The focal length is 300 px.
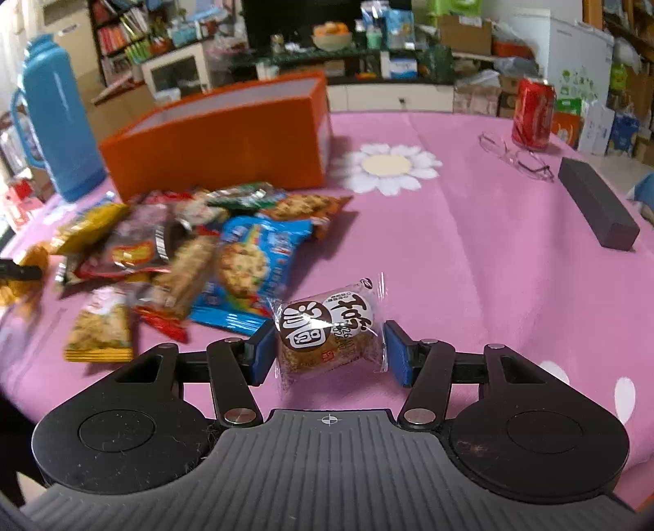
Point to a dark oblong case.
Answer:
[596,208]

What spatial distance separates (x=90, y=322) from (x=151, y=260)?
0.238 ft

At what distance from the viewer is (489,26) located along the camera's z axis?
113.5cm

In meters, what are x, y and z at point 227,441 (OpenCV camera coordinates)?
(-0.020, 0.035, 0.047)

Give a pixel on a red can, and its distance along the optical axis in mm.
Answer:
[534, 114], 343 mm

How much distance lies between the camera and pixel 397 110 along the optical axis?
1.454 m

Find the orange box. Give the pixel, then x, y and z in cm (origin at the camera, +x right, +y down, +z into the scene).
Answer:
(213, 150), at (-12.9, -11.2, 29.5)

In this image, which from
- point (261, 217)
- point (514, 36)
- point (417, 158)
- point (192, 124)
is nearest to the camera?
point (261, 217)

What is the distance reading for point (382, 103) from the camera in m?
1.443

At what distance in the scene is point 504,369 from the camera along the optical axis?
3.03 inches

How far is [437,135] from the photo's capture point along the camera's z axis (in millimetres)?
427

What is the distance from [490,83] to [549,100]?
1260mm

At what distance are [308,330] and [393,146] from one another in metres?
0.348

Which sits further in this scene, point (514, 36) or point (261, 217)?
point (514, 36)

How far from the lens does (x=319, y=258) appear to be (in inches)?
9.62

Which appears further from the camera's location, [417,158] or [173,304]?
[417,158]

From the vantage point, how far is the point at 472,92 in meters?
1.312

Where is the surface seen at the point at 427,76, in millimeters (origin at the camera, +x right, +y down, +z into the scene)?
(483, -925, 1328)

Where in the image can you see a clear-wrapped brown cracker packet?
(327, 334)

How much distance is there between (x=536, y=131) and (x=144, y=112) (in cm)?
181.5

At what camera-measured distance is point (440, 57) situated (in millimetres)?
1195
